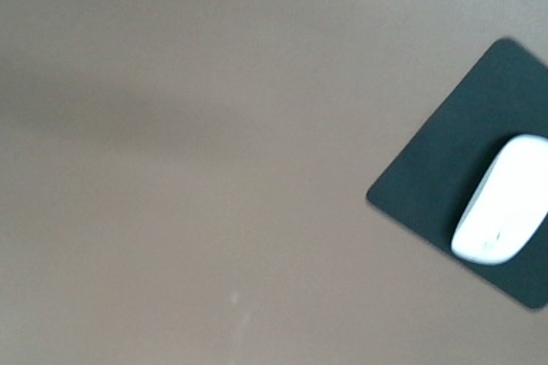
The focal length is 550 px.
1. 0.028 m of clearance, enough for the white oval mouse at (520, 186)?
No
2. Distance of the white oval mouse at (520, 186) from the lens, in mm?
It's about 421 mm away.
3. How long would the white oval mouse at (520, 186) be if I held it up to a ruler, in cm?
11.3 cm end to end.
